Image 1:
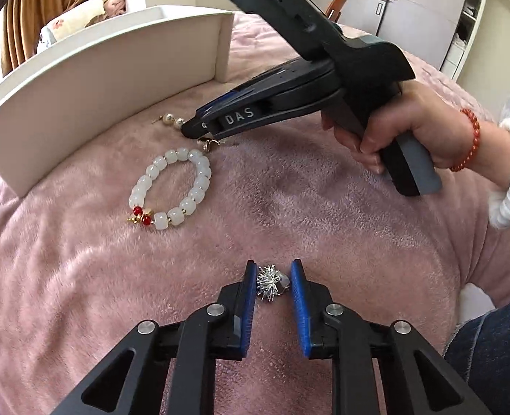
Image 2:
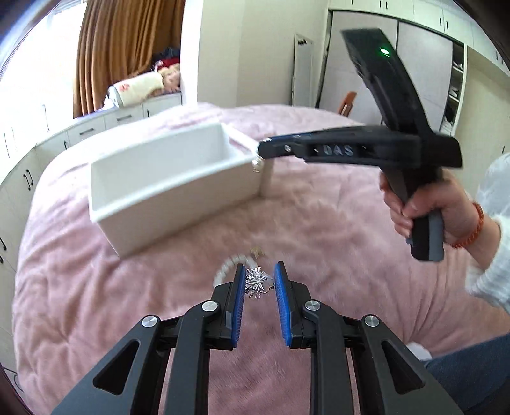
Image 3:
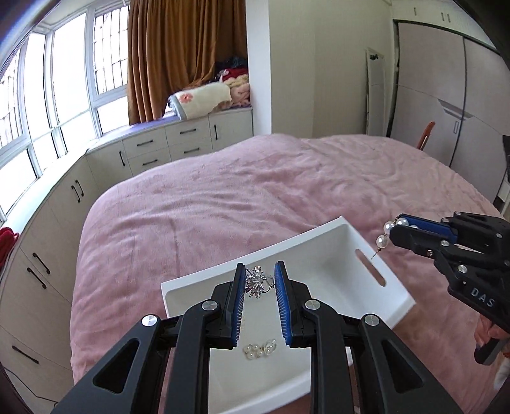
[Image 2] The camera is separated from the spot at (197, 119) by 619 millimeters.
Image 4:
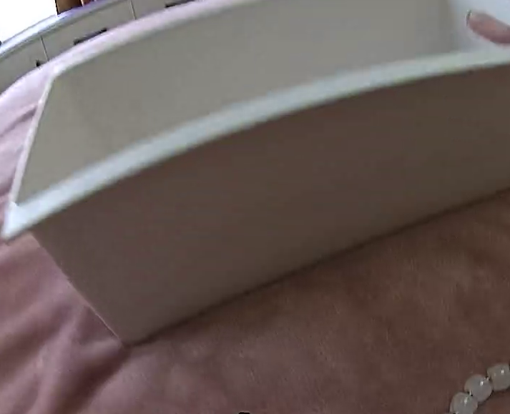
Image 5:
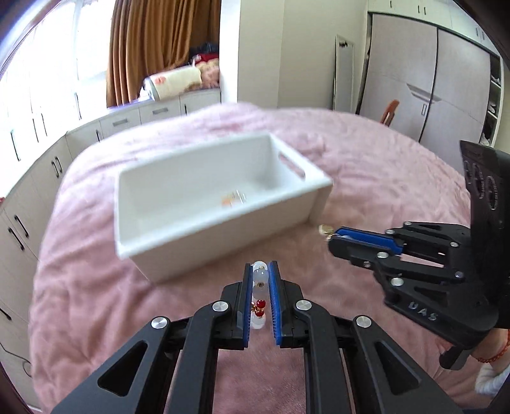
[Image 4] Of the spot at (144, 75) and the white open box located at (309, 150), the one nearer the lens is the white open box located at (309, 150).
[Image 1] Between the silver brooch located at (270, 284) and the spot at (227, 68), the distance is 259 millimeters.
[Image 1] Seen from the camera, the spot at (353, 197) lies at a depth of 160 millimeters.
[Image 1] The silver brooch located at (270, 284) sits 112 millimeters from the camera.
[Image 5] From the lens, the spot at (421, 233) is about 125 millimeters away.
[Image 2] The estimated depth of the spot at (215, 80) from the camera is 1244 millimeters.
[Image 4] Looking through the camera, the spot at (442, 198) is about 217 millimeters away.
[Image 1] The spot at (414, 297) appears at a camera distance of 116 millimeters.
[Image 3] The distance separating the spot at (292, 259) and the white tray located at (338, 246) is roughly 99 millimeters.
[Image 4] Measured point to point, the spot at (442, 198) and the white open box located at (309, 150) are 90 millimeters apart.
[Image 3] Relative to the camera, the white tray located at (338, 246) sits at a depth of 321 millimeters.
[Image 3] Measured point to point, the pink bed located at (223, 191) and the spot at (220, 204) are 54 millimeters apart.
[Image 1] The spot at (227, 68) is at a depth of 247 millimeters.
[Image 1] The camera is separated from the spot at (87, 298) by 94 millimeters.
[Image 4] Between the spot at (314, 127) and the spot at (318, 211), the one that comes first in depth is the spot at (314, 127).
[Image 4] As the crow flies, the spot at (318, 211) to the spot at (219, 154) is 59 millimeters.
